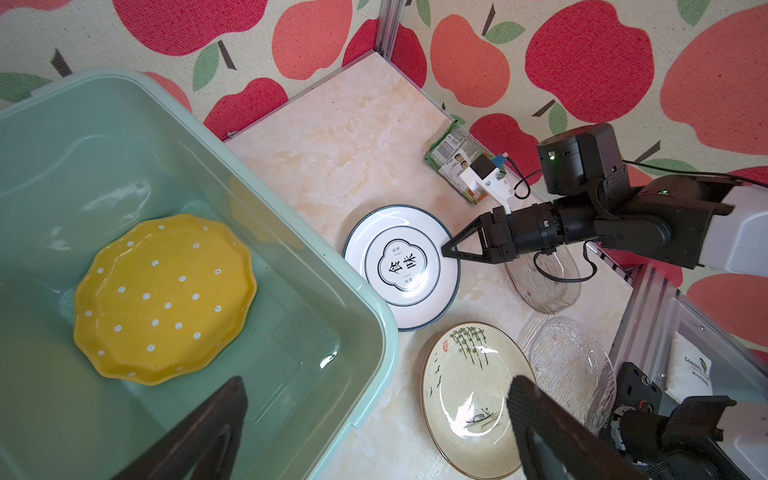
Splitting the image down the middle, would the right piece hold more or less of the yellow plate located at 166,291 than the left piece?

less

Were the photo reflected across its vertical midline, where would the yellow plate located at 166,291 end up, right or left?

right

